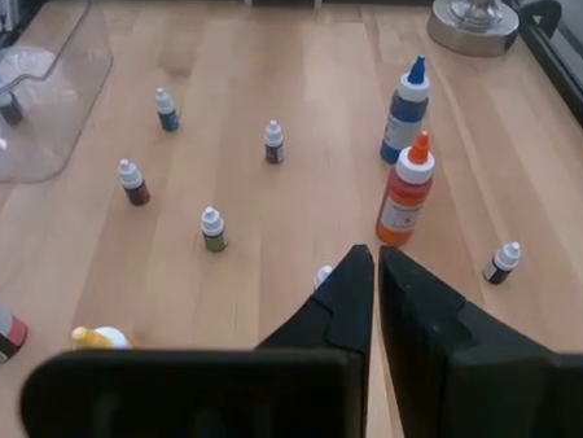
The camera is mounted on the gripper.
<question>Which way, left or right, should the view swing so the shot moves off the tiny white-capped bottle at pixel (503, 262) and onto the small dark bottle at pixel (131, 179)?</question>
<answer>left</answer>
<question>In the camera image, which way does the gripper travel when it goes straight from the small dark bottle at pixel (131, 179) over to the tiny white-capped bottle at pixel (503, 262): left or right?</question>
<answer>right</answer>
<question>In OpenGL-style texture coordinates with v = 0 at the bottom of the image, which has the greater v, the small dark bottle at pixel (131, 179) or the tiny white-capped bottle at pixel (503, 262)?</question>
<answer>the small dark bottle</answer>
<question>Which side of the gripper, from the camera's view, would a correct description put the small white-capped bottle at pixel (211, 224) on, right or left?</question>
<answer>left</answer>
